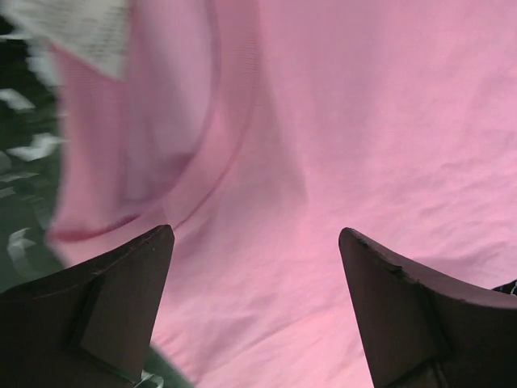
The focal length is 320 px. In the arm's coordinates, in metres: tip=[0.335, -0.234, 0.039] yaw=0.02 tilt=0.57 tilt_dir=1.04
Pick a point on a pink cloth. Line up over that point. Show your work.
Pink cloth: pixel (266, 125)
Going straight down, the gripper lands at: (240, 214)
Error right in the image ≈ 0.014 m
Error up in the image ≈ 0.048 m
Image right, in the arm's axes = (cos(yaw), sin(yaw)) = (cos(0.02), sin(0.02)) = (1.000, 0.020)
Image up, in the arm's axes = (-sin(yaw), cos(yaw)) = (-0.020, 1.000)
Move = error right * image right + error up * image up = 0.014 * (1.000, 0.020) + 0.048 * (-0.020, 1.000) = (0.013, 0.048) m
Goal = tip + move = (0.335, -0.234) + (0.013, 0.048) = (0.348, -0.186) m
Length of the move = sqrt(0.013^2 + 0.048^2) = 0.050 m
Already lined up (within 0.02 m)? 0.050 >= 0.02, so no
